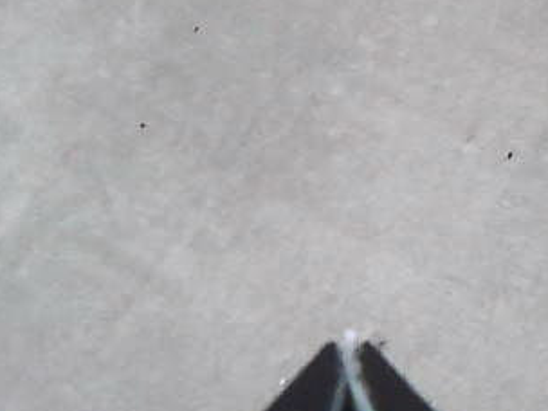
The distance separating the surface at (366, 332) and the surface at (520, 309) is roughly 7.7 centimetres.
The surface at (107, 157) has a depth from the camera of 49.7 centimetres.
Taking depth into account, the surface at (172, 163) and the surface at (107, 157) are 4.2 centimetres apart.
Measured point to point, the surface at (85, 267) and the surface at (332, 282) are 14.3 centimetres apart.
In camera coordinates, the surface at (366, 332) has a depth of 40.7 centimetres.
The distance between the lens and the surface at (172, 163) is 48.3 centimetres.
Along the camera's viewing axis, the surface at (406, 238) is 42.2 centimetres out.
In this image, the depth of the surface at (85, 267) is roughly 46.9 centimetres.
